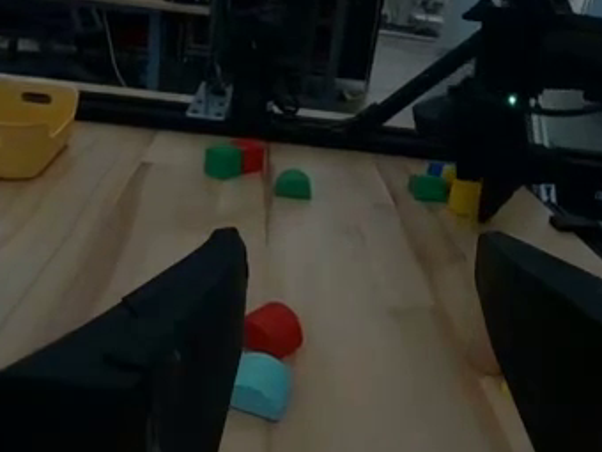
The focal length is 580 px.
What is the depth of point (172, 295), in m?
0.076
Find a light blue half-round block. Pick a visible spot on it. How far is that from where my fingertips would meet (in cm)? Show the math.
Where the fingertips would meet: pixel (372, 263), depth ≈ 11.0 cm
Light blue half-round block: pixel (262, 392), depth ≈ 31.3 cm
Forward = object depth − fingertip depth = 31.3 − 11.0 = 20.3 cm
Right of the fingertips ≈ -4.1 cm
Down from the fingertips ≈ 10.7 cm
Distance = √(forward² + right² + down²) = √(20.3² + (-4.1)² + 10.7²) = 23.3 cm
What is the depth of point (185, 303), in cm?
7.3
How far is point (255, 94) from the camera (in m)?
0.747
